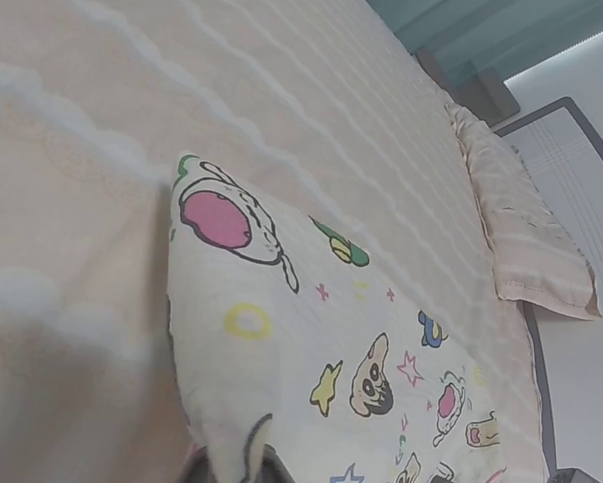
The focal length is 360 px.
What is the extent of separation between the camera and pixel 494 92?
1.49 m

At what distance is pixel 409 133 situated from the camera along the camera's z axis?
1.876 ft

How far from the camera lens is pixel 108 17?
6.60 inches

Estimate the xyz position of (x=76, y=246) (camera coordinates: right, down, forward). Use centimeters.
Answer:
(-8.0, 0.1, 11.3)

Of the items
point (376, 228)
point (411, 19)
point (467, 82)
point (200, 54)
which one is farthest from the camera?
point (467, 82)

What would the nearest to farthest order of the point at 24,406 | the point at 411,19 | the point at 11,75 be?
the point at 24,406 < the point at 11,75 < the point at 411,19

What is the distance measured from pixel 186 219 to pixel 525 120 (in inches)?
64.74

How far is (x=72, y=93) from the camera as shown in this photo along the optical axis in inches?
5.26

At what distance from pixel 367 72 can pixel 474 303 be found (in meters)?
0.38

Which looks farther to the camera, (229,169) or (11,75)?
(229,169)

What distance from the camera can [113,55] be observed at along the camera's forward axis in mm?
160

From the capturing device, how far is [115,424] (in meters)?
0.10

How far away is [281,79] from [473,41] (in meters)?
1.62

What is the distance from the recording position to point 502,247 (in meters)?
0.76

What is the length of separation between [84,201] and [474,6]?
1750 mm

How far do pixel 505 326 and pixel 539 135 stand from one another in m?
0.98

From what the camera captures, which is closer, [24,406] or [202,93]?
[24,406]

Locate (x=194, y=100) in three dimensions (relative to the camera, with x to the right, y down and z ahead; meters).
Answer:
(-0.059, -0.083, 0.195)

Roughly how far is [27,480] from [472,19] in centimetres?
185.6

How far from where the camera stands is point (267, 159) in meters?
0.23

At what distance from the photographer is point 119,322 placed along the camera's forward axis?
0.12 metres

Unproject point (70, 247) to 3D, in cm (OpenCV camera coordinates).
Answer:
(-8.2, 0.1, 11.2)

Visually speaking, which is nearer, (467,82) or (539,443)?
(539,443)
